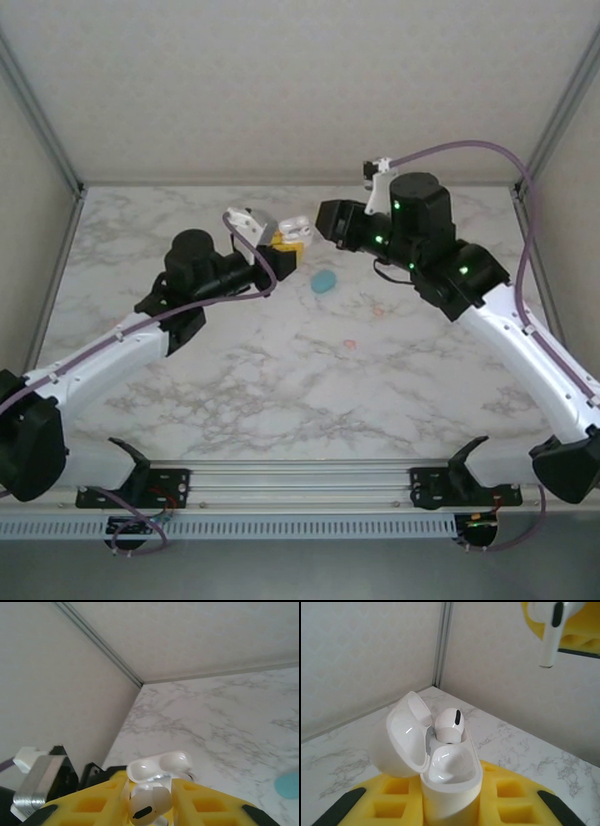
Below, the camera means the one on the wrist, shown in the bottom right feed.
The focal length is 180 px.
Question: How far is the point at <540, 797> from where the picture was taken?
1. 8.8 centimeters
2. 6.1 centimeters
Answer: 2

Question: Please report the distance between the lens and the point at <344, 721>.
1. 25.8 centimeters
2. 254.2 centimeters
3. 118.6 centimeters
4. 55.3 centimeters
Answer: 4

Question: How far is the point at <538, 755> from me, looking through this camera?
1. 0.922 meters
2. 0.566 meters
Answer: 2

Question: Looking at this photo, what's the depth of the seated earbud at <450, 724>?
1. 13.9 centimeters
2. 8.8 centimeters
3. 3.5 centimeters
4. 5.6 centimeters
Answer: 2

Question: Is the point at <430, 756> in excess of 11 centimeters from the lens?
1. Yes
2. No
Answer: 2

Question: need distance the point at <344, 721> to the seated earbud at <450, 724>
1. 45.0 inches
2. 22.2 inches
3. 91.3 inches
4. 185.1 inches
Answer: 2

